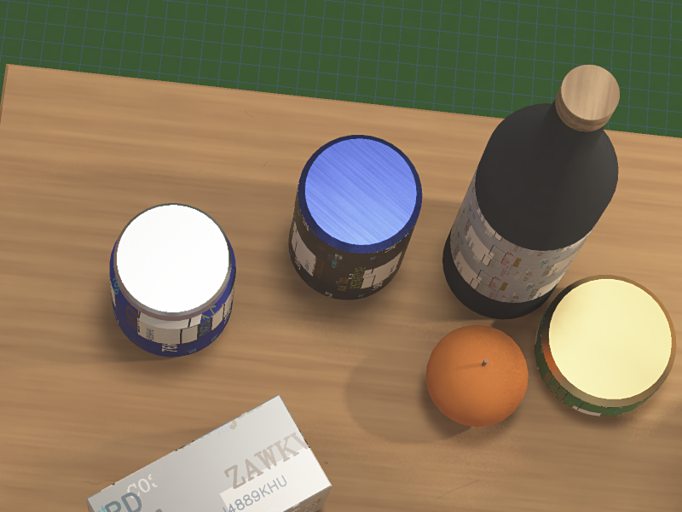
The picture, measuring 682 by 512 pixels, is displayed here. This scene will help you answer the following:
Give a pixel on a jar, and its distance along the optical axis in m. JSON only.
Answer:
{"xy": [172, 280], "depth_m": 1.238}

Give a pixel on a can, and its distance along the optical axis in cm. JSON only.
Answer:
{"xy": [604, 345], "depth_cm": 130.9}

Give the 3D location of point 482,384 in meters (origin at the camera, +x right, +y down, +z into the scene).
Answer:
(0.085, 0.077, 1.274)

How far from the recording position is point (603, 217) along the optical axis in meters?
1.371

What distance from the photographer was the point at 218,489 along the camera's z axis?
1227 mm

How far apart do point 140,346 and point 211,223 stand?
10.9 centimetres

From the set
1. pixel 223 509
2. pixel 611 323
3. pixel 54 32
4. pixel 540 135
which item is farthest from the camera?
pixel 54 32

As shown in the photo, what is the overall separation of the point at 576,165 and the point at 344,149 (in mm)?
177

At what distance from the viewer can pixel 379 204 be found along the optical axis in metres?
1.245

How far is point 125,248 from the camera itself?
1242mm

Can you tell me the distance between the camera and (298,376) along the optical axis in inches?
52.14

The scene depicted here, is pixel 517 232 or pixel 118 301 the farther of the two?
pixel 118 301

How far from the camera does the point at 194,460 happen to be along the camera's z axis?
4.039 feet

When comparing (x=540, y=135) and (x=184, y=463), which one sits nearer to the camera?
(x=540, y=135)

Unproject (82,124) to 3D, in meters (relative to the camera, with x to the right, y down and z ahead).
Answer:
(-0.167, -0.085, 1.361)

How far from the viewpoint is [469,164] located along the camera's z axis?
1.374 meters

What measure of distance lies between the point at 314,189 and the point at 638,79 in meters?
1.049

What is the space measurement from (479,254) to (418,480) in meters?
0.155

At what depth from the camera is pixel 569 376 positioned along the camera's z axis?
1.302m
